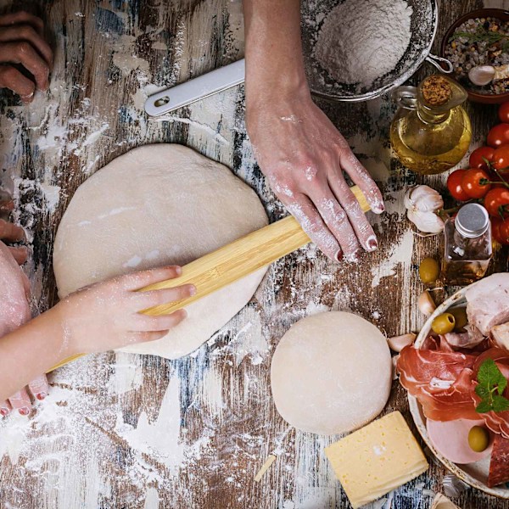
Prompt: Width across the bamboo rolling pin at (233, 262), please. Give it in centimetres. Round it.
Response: Around 3 cm across.

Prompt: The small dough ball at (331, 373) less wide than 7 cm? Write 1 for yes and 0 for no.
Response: 0

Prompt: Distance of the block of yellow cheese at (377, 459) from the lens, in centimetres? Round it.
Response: 87 cm or so.

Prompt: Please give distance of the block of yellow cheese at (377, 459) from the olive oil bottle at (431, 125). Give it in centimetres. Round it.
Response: Estimated: 34 cm.

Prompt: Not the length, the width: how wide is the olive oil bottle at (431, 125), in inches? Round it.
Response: Approximately 3 in.

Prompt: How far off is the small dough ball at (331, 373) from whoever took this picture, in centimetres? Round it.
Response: Approximately 89 cm.

